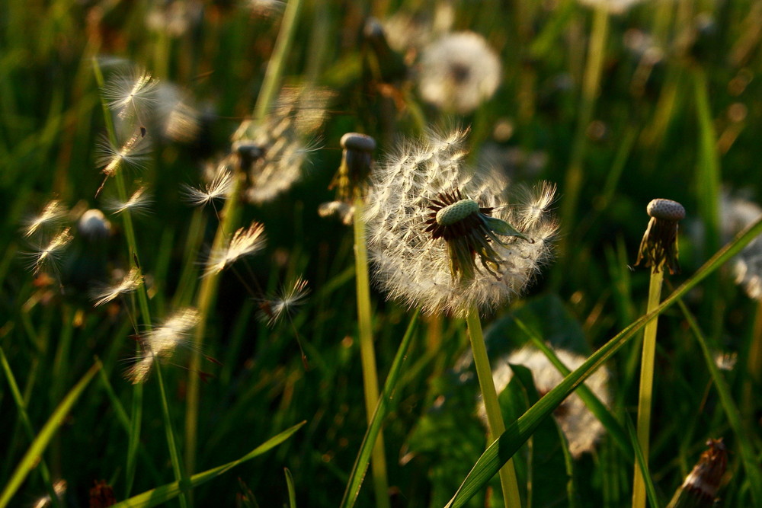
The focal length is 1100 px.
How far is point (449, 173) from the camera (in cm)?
27.5
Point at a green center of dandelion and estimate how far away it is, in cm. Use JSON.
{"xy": [469, 234], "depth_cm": 24.2}
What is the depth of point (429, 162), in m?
0.282
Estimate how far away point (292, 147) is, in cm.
34.5
